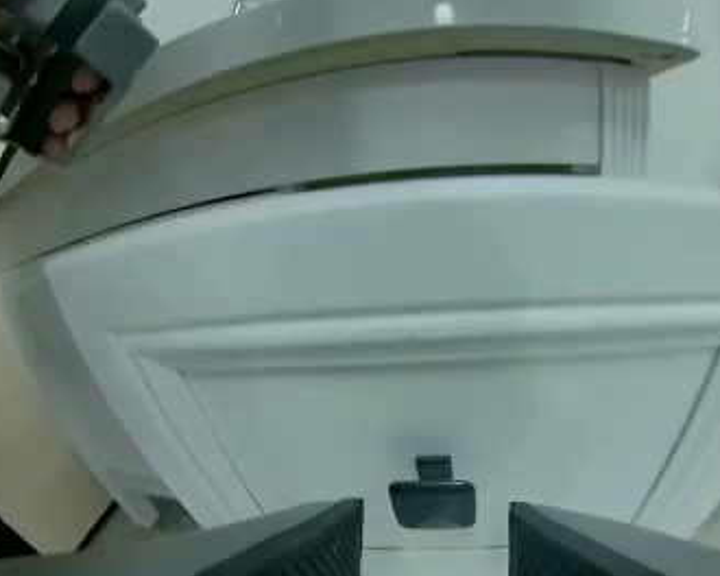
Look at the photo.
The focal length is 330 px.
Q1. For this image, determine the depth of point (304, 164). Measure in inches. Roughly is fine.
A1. ~12 in

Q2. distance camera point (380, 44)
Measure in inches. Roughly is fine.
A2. ~9 in

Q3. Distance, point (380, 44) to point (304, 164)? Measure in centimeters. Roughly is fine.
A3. ~12 cm

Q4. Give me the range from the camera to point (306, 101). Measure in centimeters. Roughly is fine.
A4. ~28 cm

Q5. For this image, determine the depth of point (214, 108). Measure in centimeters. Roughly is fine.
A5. ~29 cm

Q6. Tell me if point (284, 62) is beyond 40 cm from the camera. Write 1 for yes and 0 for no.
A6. 0

